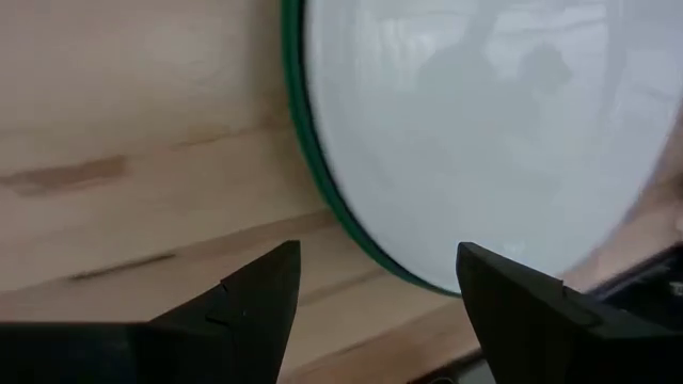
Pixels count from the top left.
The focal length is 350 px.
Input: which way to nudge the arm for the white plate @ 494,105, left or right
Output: right
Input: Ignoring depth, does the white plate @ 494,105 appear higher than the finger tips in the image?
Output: yes
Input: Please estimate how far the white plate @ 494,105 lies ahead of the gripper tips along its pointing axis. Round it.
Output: 3 in
